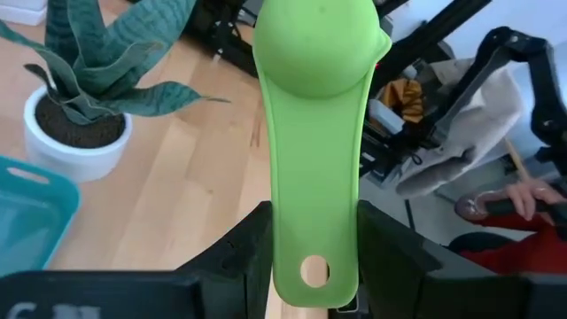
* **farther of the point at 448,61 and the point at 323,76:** point at 448,61
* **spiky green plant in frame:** 1
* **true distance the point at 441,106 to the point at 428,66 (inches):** 40
